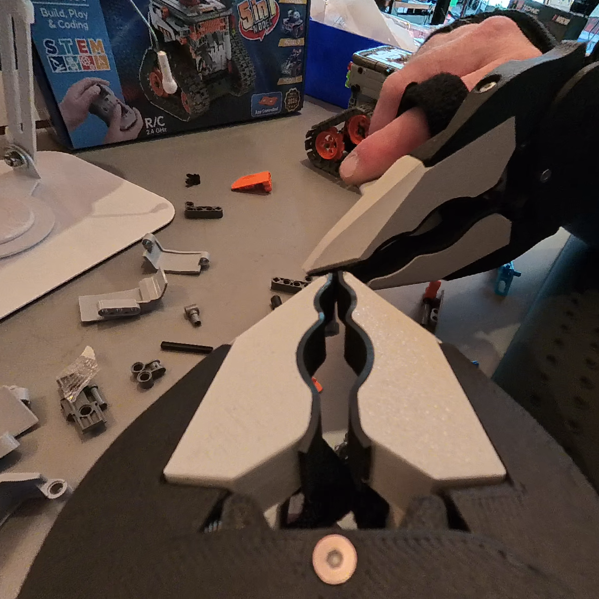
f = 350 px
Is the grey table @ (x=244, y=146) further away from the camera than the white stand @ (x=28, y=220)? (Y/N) Y.
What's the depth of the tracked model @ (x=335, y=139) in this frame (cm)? 41.4 centimeters.
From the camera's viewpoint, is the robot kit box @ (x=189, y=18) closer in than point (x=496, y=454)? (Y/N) N.
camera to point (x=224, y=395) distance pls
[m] 0.081 meters.
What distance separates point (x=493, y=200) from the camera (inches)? 6.4 inches.
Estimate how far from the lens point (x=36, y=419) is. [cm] 19.1 centimeters.
